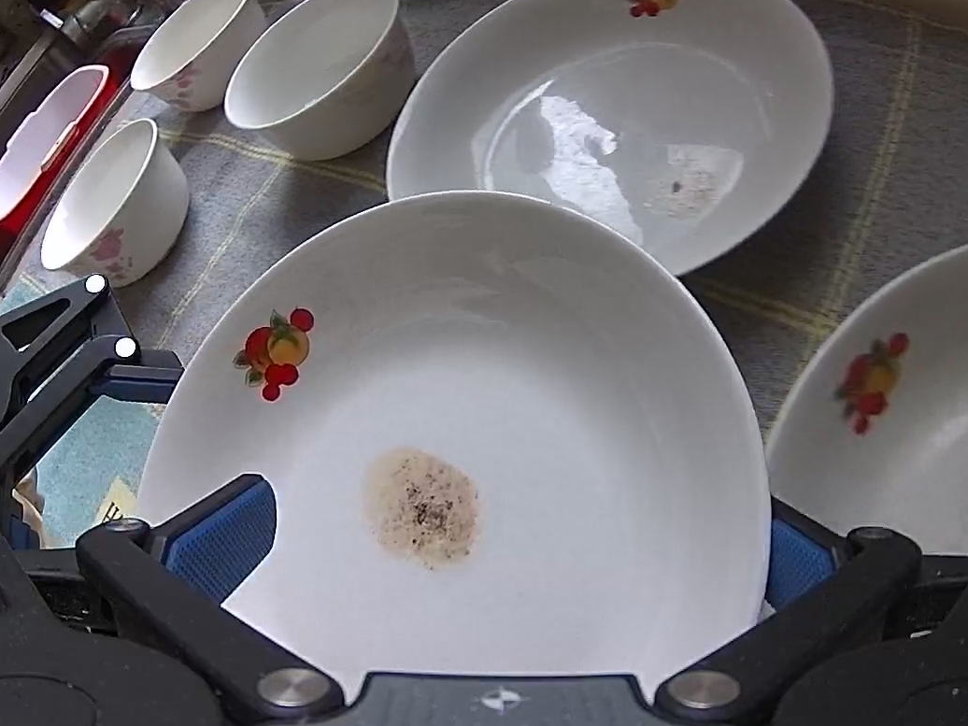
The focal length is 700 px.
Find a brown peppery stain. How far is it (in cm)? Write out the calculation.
Location: (418, 500)
Endpoints: (399, 554), (442, 459)
Apparent size = sqrt((442 - 399)^2 + (554 - 459)^2) = 104 px
True size: about 2.7 cm
Depth = focal length * true size / apparent size = 700 * 2.7 / 104 = 18.2 cm
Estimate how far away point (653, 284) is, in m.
0.139
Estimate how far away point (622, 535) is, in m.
0.144
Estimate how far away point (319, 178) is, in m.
0.358
